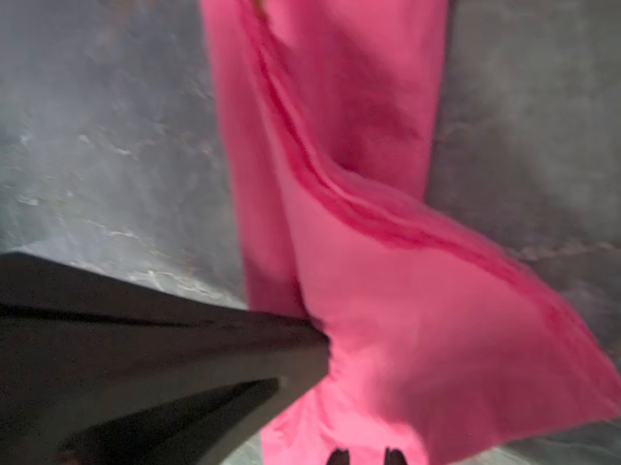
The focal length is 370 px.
Measured in 3D, the distance from point (570, 458) to point (193, 337) is 9.4 centimeters.
Of point (346, 378) and point (563, 211), the one nearer the lens is point (563, 211).
The camera sees point (395, 346) at a depth of 9.2 centimeters.
Between point (147, 188) and point (555, 444), the nearer to the camera turns out to be point (555, 444).
Relative to the camera, point (193, 337) sits at a depth of 8.9 centimeters.
The camera sees point (570, 458) at a depth of 7.8 centimeters.
Taking depth into account, point (555, 444) and point (346, 378) are 5.6 centimeters apart.
